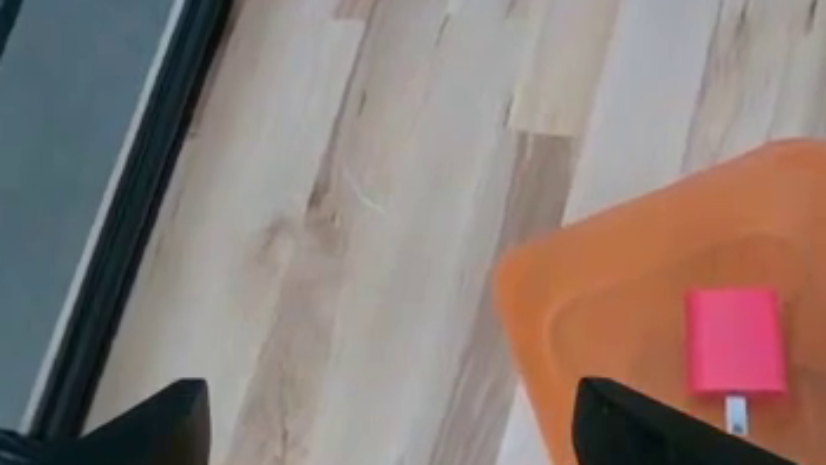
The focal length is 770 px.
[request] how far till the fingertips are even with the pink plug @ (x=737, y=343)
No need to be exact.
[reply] 0.16 m
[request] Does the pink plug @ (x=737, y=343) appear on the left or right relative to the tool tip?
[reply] Right
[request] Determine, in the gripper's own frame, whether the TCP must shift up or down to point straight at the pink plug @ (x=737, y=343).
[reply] Down
